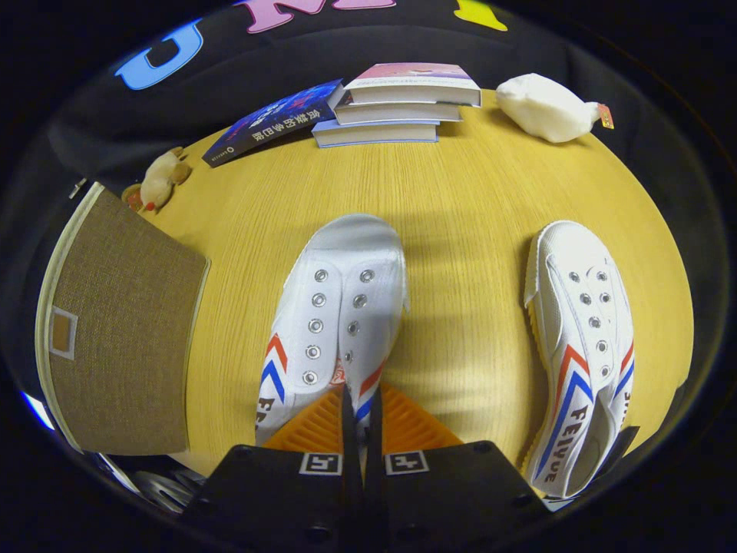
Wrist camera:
**Question:** Estimate the camera's range to the blue book at pixel [272, 123]. Answer in a sentence.
**Answer:** It's 290mm away.

**Question:** So how far away from us is the wooden table at pixel [464, 200] in this picture? Tell me briefly.
**Answer:** Depth: 226mm.

**Question:** If you measured from the camera, would point [226, 372] or the white canvas shoe at pixel [338, 307] be closer? Answer in a sentence.
**Answer:** The closer one is the white canvas shoe at pixel [338, 307].

**Question:** need distance the white canvas shoe at pixel [338, 307] to the blue book at pixel [272, 123]
Tell me briefly.
**Answer:** About 340mm, straight-line.

**Question:** Report the depth value at point [223, 233]. Tell me briefly.
**Answer:** Somewhere near 270mm.

**Question:** What's the range from the camera to point [526, 150]? Tell me briefly.
**Answer:** About 253mm from the camera.

**Question:** is point [447, 299] further away than 110mm from cam
Reply YES or NO.
**Answer:** YES

**Question:** I need the depth offset of point [212, 240] relative to point [518, 253], please. Tell me briefly.
**Answer:** Just about 80mm.

